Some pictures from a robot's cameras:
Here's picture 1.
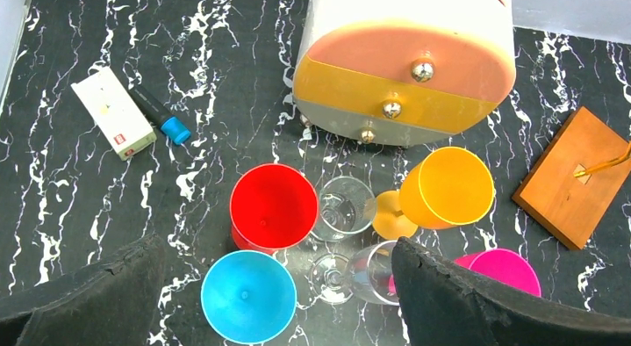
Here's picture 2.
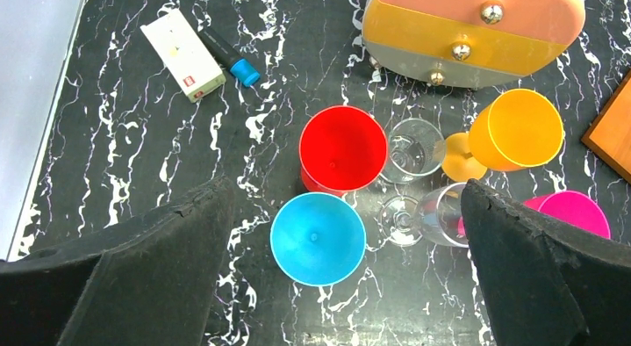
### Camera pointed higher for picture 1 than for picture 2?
yes

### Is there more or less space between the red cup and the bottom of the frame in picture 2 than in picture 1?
more

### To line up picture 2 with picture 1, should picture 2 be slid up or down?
down

